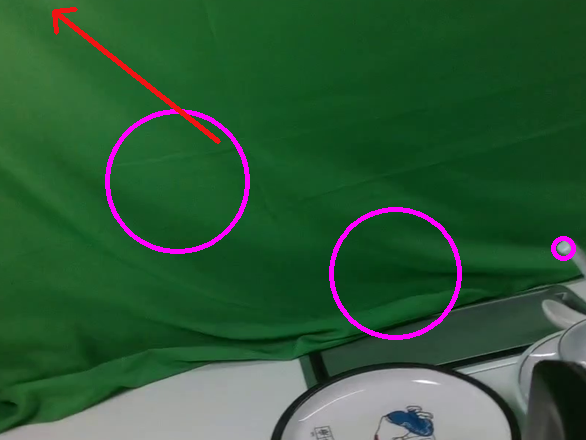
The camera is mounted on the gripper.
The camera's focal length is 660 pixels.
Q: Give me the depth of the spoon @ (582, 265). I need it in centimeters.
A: 47.1
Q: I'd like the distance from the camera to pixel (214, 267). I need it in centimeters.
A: 66.2
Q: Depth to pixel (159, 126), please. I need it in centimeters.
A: 61.5
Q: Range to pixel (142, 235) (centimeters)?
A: 64.5
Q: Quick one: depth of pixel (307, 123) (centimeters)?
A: 63.2
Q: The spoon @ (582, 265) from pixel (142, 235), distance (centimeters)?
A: 39.4
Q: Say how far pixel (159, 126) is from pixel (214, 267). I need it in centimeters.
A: 14.7
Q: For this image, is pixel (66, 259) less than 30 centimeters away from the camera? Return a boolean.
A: false
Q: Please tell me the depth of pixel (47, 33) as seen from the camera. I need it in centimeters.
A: 58.1
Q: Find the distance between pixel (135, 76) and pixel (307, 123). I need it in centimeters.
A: 16.1
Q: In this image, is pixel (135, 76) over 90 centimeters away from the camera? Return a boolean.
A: false
